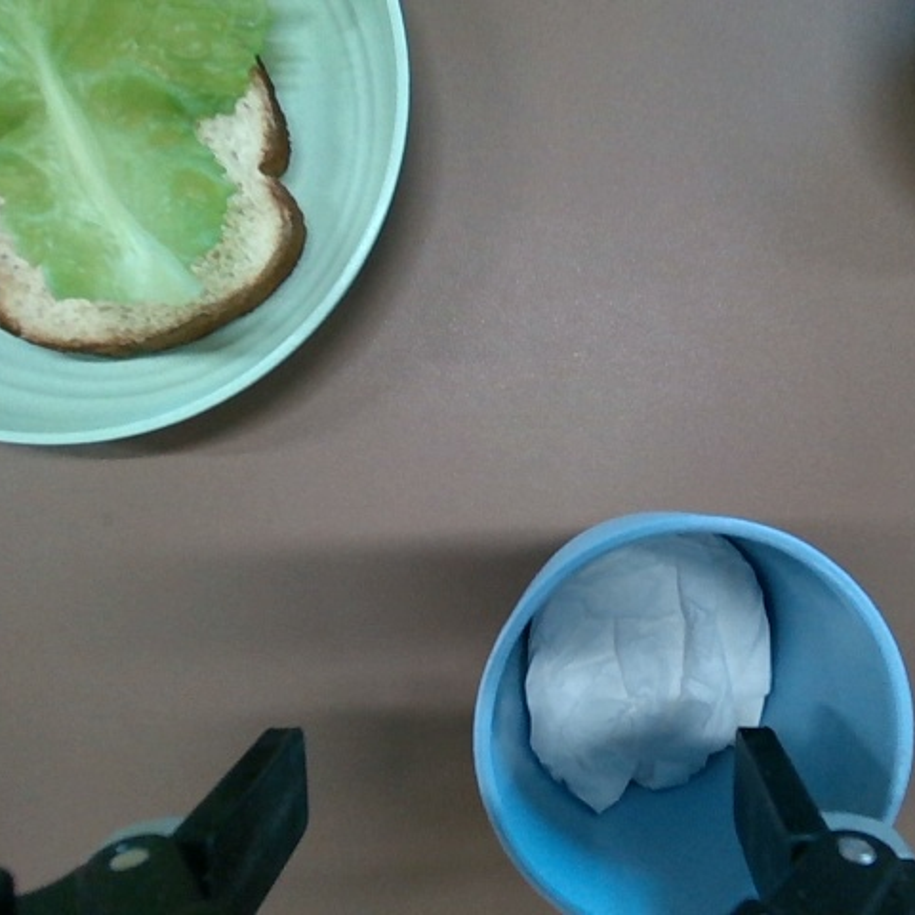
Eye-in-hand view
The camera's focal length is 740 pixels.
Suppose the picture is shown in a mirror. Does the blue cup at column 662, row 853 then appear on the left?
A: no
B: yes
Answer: B
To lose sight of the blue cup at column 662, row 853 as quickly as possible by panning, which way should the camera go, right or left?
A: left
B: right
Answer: A
